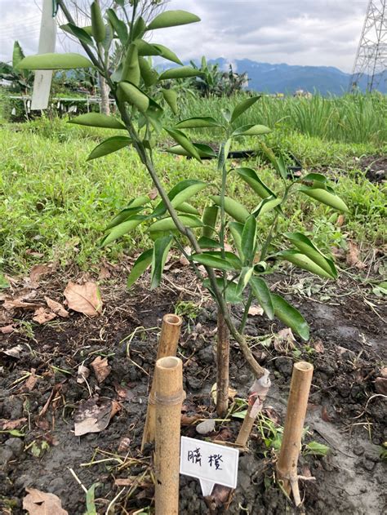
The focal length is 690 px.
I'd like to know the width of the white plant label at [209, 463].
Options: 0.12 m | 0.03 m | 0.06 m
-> 0.06 m
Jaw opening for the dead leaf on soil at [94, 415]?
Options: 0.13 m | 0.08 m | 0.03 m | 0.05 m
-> 0.05 m
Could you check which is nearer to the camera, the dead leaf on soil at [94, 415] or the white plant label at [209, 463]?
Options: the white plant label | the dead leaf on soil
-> the white plant label
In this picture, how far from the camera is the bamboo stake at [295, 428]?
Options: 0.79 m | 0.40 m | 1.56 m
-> 0.79 m
